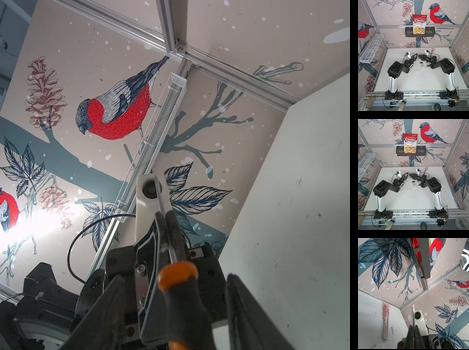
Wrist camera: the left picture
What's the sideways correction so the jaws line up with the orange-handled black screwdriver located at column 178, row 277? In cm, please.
Right: 0.2 centimetres
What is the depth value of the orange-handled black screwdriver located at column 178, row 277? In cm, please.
Approx. 9.6 centimetres
